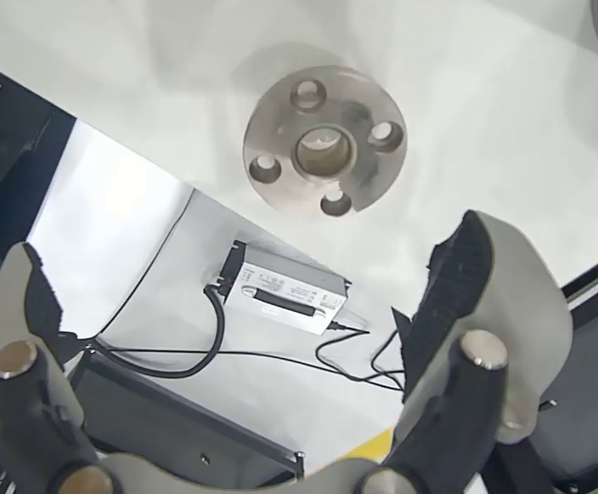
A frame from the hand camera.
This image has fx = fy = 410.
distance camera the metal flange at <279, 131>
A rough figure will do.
Depth: 14cm.
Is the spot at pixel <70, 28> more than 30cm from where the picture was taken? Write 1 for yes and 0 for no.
0
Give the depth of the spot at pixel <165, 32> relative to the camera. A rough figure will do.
Estimated at 13cm.
